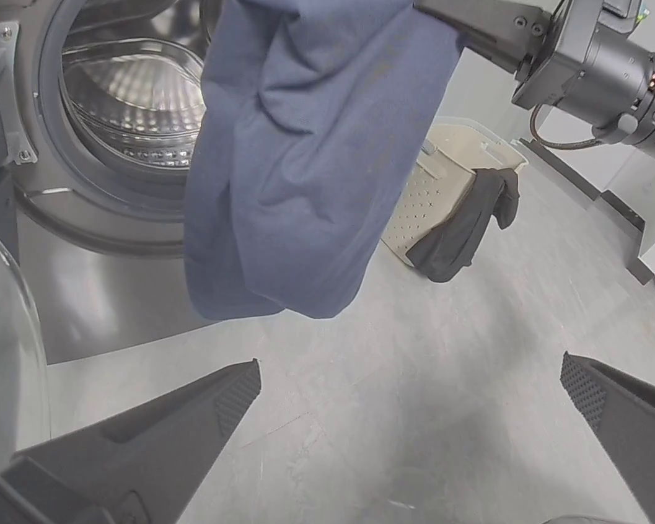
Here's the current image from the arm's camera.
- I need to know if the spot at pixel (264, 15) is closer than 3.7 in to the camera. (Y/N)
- N.
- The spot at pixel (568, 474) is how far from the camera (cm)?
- About 56 cm from the camera.
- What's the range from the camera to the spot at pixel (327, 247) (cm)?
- Maybe 20 cm.
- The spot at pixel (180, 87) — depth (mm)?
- 533 mm from the camera.
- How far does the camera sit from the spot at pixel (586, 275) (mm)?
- It's about 1133 mm away.
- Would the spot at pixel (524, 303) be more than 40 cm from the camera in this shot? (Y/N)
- Y.
